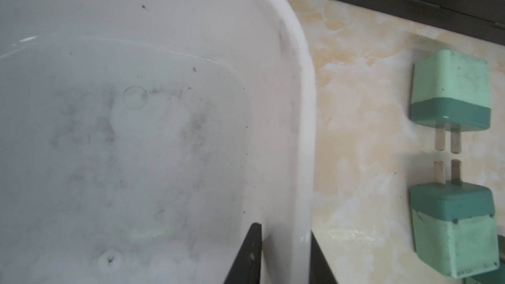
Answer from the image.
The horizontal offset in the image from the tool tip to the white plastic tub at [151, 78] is 7.3 centimeters left.
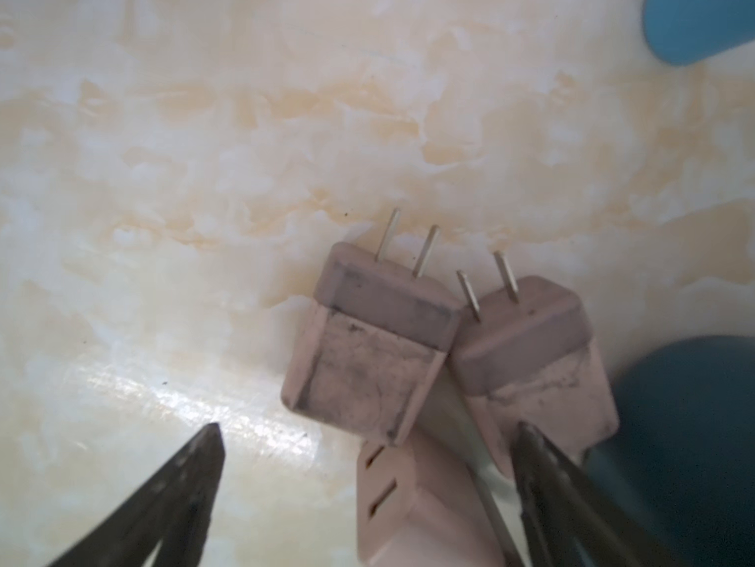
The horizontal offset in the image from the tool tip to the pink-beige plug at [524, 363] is 4.2 centimeters right.
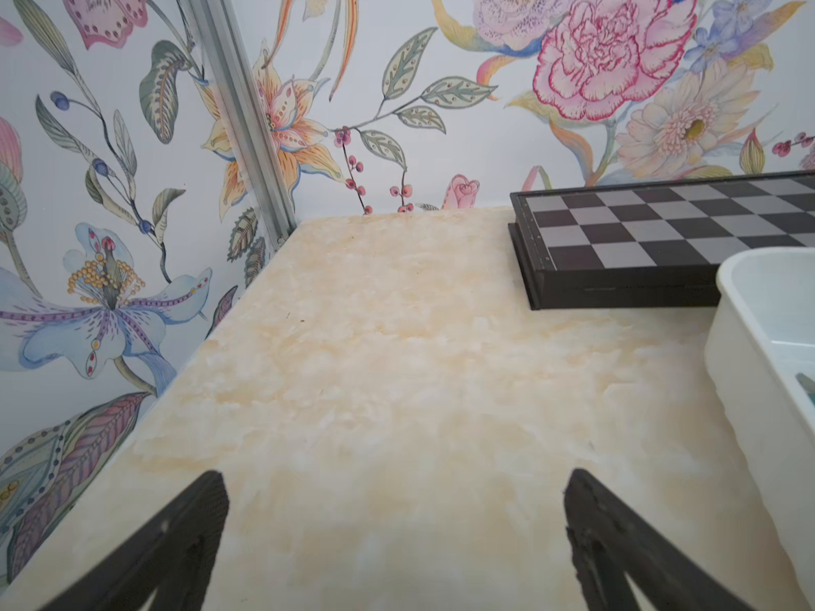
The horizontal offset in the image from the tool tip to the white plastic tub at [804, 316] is 25.5 centimeters right.
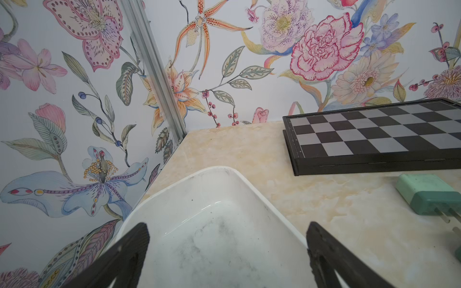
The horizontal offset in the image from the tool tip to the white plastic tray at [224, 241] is 0.6 centimeters left.
